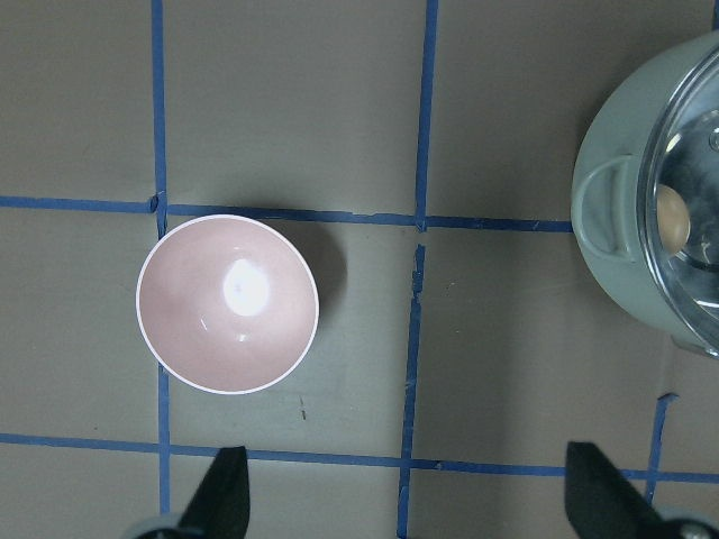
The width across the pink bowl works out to 146 millimeters.
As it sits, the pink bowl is 71 millimeters tall.
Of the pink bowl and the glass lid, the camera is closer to the glass lid.
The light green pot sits 357 millimeters from the camera.
